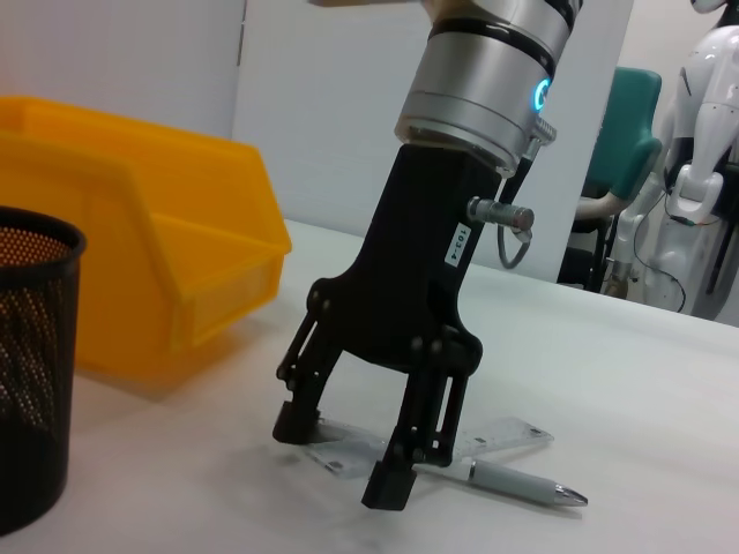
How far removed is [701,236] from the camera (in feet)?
5.50

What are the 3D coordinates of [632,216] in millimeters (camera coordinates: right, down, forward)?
(803, -190, 2102)

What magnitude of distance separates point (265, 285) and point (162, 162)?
110mm

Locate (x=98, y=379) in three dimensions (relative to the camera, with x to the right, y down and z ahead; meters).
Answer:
(-0.141, 0.053, 0.381)

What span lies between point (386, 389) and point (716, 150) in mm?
1495

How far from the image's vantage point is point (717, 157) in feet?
5.38

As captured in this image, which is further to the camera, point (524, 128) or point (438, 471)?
point (438, 471)

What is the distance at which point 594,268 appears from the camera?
2307mm

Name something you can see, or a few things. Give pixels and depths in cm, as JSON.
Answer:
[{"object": "ruler", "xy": [497, 441], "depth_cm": 38.9}, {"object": "pen", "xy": [514, 483], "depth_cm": 33.7}]

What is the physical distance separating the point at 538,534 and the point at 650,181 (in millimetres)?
1908

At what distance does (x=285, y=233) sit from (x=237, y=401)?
0.13 metres

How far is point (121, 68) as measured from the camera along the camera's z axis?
0.60 metres

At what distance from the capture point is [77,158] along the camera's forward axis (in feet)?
1.12

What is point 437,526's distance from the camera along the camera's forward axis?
30.8 cm

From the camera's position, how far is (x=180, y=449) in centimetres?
33.1

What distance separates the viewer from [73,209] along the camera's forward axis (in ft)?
1.16

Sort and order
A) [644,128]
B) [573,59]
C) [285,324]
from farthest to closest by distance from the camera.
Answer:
[644,128] > [573,59] > [285,324]

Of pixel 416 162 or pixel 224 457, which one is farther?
pixel 224 457
